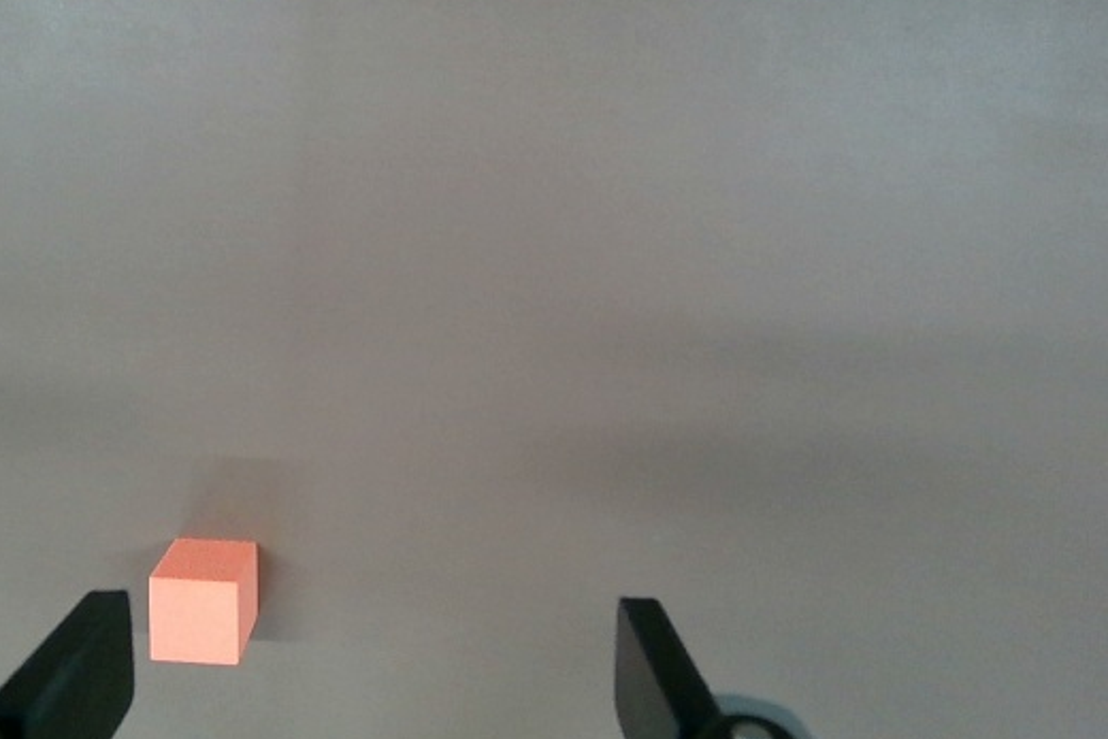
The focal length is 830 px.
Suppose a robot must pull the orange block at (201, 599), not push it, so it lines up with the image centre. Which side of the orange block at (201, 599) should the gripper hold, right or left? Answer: Right
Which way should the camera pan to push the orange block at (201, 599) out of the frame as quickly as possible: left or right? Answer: Right
